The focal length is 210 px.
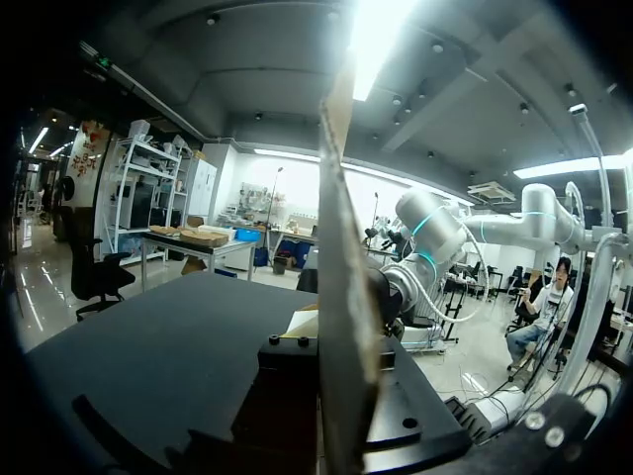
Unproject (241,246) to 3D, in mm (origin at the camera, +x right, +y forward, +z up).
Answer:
(-747, 1750, -21)

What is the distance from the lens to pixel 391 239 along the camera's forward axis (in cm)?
148.7

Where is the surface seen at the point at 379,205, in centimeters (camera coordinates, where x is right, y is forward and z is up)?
(133.0, 498.5, 97.2)

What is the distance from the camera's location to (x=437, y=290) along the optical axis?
1837 mm

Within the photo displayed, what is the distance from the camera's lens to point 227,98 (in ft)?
10.156

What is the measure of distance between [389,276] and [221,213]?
4796 mm

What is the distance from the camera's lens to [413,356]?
1.582 m

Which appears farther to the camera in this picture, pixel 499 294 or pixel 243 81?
pixel 499 294

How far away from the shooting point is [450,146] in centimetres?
361.9

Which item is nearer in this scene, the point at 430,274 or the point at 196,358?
the point at 196,358

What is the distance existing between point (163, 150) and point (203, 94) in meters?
1.300

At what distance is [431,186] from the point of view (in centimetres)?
472.3

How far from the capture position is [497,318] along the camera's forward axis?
2722 millimetres

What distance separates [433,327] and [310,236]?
3313mm

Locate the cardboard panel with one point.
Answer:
[340, 228]

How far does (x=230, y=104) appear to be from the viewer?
3.339 metres

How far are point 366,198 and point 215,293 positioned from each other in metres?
4.770

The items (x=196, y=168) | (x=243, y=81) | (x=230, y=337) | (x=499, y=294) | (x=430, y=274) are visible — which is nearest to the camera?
(x=230, y=337)
